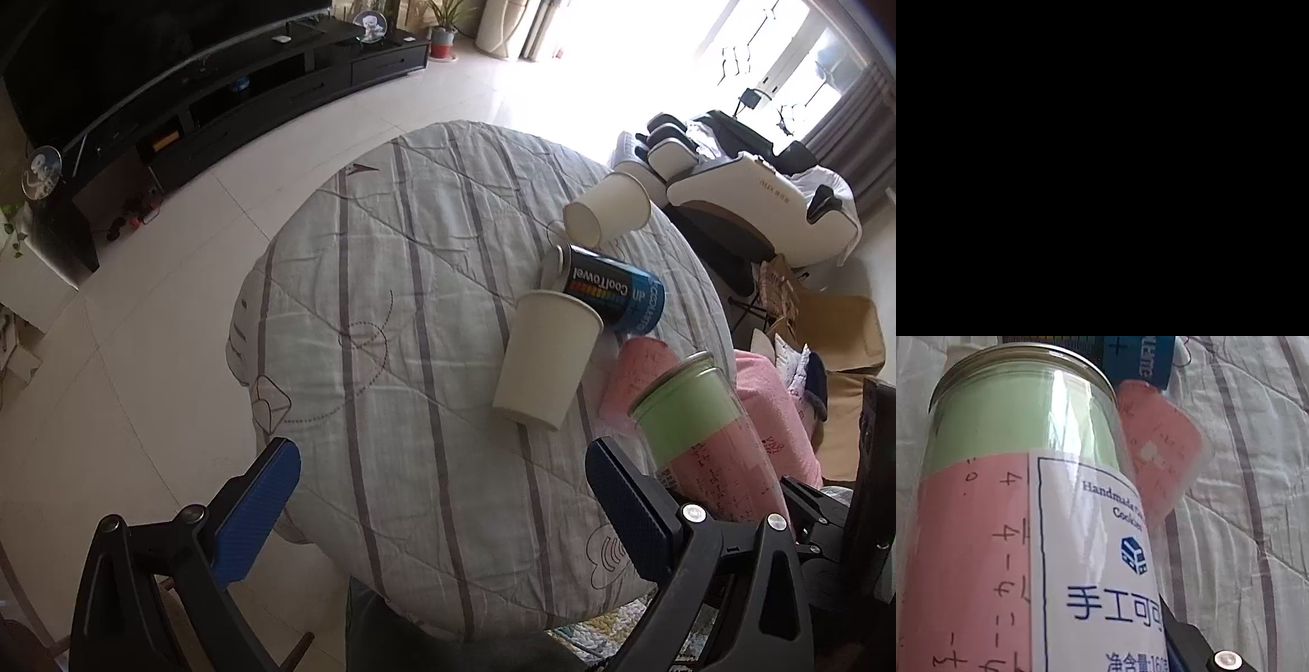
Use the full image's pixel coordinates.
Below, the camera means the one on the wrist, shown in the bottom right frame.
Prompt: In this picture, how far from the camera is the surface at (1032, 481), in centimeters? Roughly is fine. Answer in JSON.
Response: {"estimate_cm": 9}

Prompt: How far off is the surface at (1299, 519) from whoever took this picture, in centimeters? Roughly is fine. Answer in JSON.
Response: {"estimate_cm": 23}

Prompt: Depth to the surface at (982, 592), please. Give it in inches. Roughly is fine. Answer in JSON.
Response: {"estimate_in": 3}

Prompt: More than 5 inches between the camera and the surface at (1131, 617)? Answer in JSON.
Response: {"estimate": false}

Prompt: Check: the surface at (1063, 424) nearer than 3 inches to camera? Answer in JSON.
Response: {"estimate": false}

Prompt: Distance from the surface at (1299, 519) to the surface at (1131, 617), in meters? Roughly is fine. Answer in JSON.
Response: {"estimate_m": 0.20}

